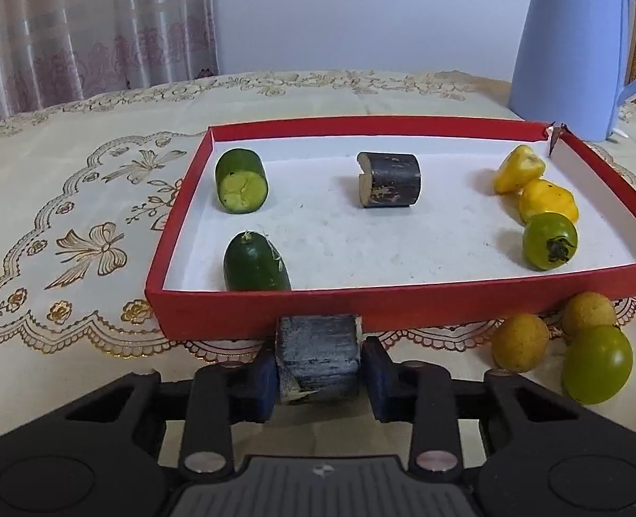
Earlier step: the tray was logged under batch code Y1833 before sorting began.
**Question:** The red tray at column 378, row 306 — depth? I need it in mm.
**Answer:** 163

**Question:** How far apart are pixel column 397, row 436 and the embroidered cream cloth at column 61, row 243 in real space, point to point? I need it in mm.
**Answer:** 244

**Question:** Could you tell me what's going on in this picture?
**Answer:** A black gripper holds a dark-skinned chunk in front of a red-rimmed tray of fruit and vegetable pieces on a decorated tablecloth.

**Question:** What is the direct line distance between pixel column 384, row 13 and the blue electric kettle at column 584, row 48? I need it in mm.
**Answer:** 822

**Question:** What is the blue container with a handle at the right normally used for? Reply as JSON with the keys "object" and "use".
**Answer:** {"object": "blue jug or kettle", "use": "holding and pouring liquids"}

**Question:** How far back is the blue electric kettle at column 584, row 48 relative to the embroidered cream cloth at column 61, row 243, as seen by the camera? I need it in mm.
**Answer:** 98

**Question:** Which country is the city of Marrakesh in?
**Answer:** Morocco

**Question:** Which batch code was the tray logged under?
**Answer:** Y1833

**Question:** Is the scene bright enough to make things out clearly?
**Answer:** Yes, evenly lit

